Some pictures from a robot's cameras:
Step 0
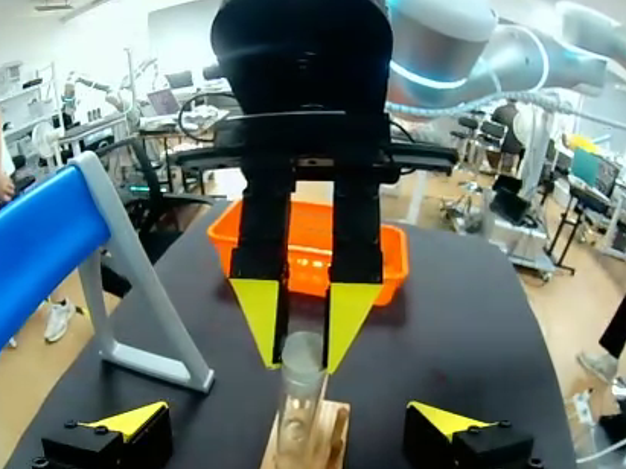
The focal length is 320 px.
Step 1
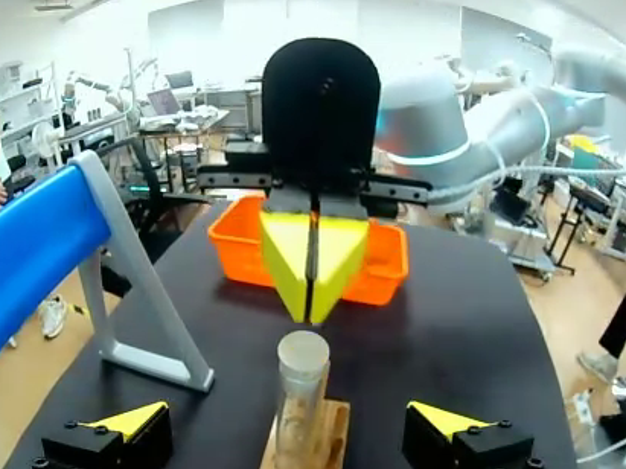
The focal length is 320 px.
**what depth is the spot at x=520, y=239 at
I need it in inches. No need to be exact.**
about 73 inches

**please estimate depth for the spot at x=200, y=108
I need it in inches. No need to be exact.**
about 87 inches

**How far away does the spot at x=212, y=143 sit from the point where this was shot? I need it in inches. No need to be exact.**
about 167 inches

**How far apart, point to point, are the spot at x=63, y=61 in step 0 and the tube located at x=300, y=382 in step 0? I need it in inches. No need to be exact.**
about 217 inches

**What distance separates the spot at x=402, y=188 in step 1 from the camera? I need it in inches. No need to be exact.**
about 7 inches

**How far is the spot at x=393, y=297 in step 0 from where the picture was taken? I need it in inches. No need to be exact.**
about 19 inches

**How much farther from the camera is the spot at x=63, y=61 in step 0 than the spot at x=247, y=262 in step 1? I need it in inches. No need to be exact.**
108 inches

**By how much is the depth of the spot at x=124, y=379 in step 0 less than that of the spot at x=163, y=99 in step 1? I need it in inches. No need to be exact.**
64 inches

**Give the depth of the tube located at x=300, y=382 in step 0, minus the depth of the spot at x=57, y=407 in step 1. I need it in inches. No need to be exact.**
-5 inches

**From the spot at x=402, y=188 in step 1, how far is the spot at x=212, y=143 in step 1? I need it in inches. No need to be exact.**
about 177 inches

